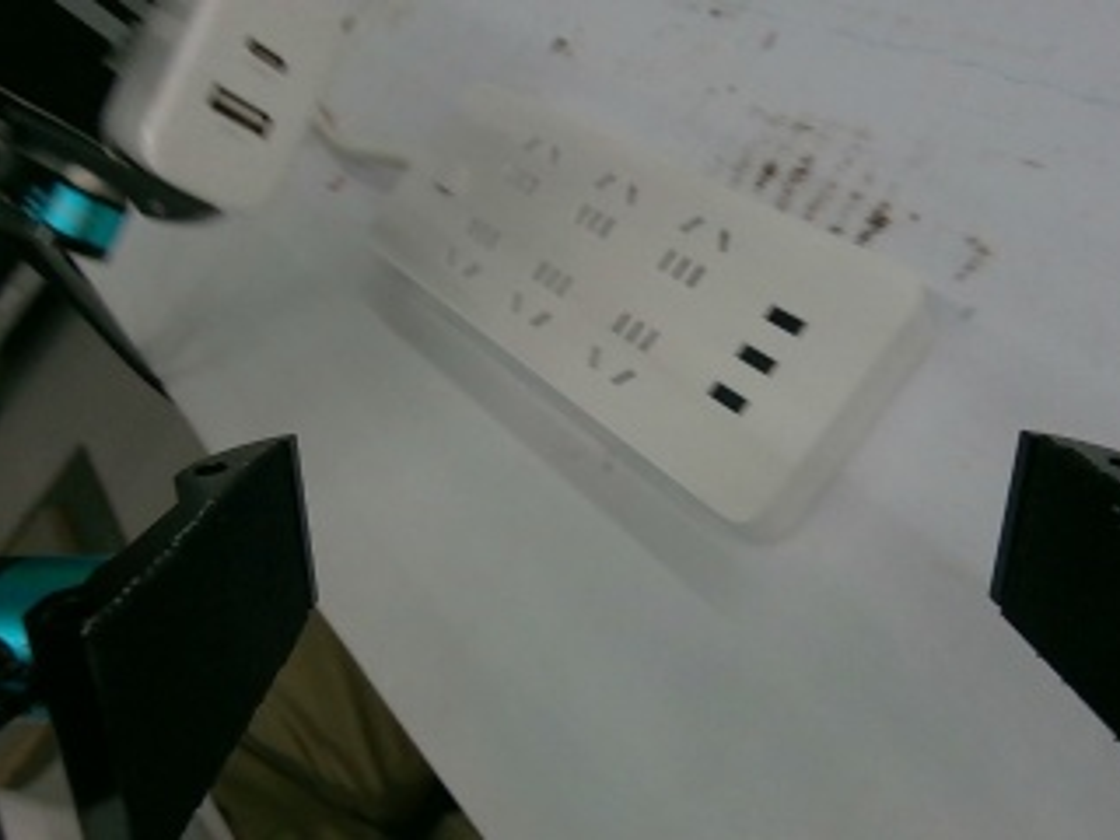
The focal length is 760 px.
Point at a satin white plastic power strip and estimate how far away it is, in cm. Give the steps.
Location: (722, 327)
Opposite edges: (568, 396), (718, 189)
Size in the image = √((718 − 568)² + (396 − 189)²) = 256 px
Real size ≈ 8.3 cm
Distance from the camera = focal length × real size / size in the image = 760 × 8.3 / 256 = 24.6 cm
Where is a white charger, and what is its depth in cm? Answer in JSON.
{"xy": [211, 103], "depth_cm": 14.8}
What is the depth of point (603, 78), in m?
0.329
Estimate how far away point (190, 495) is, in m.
0.081
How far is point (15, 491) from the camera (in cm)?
199.6
